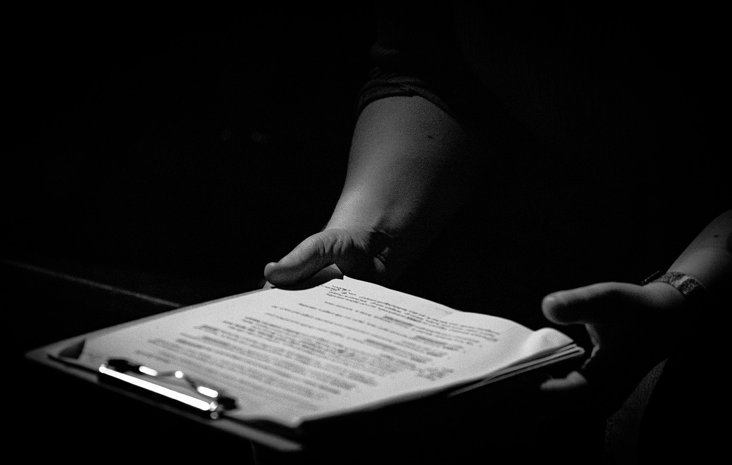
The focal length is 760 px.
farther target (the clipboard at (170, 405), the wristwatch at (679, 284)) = wristwatch
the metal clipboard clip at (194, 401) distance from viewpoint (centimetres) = 52.7
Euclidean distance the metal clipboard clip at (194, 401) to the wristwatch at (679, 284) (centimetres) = 45.1
